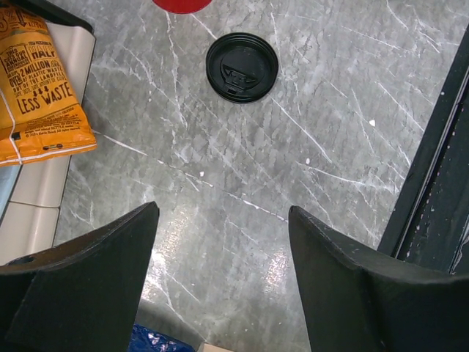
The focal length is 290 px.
Measure the width of the black lid seen at (242, 67) from the image. -> ~9.2cm
